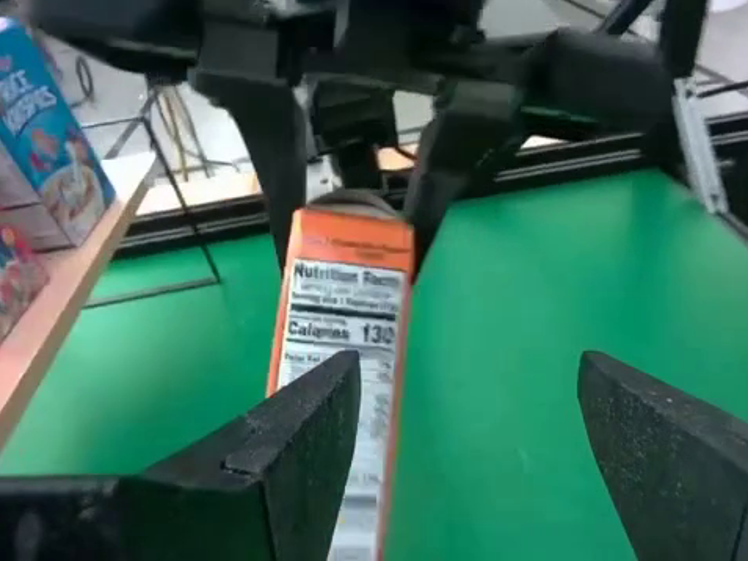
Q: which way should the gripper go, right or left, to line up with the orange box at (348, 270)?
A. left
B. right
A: A
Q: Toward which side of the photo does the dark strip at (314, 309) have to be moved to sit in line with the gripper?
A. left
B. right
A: B
